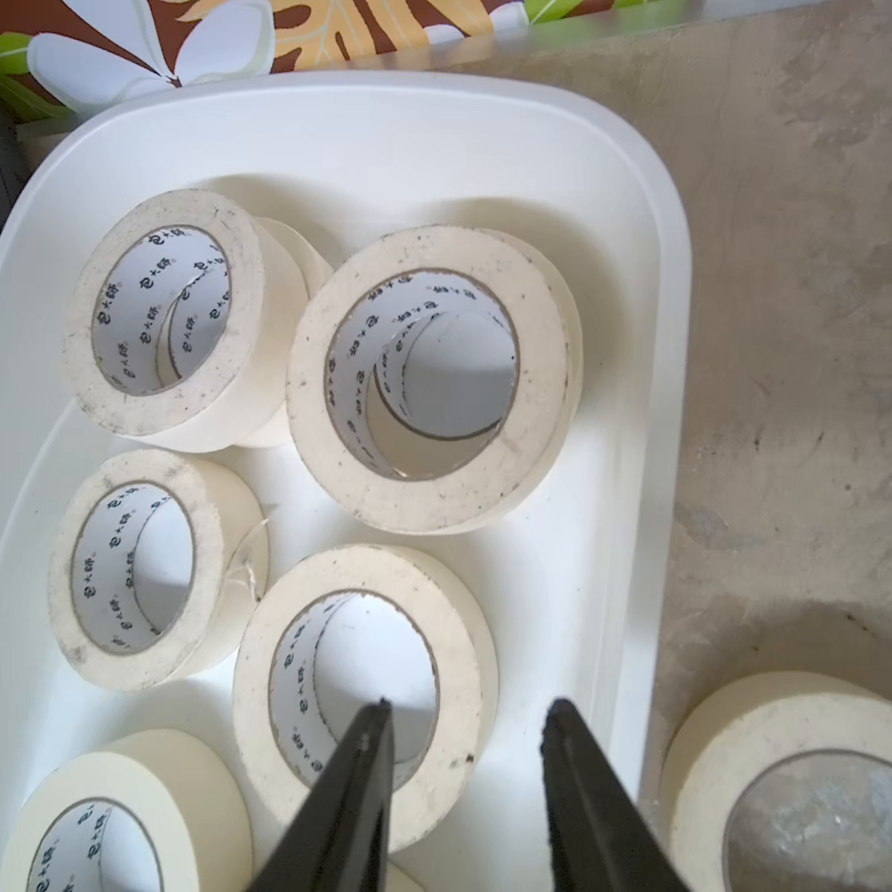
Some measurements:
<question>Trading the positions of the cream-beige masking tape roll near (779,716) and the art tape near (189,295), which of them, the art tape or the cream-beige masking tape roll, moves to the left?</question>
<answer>the cream-beige masking tape roll</answer>
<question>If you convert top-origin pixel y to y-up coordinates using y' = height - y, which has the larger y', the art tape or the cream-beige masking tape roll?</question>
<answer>the art tape</answer>
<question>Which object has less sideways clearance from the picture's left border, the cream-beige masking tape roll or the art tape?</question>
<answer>the art tape</answer>
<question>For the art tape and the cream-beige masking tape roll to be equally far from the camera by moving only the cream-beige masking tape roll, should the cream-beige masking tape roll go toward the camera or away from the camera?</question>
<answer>away from the camera</answer>
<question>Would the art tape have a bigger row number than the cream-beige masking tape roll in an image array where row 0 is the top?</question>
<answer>no</answer>
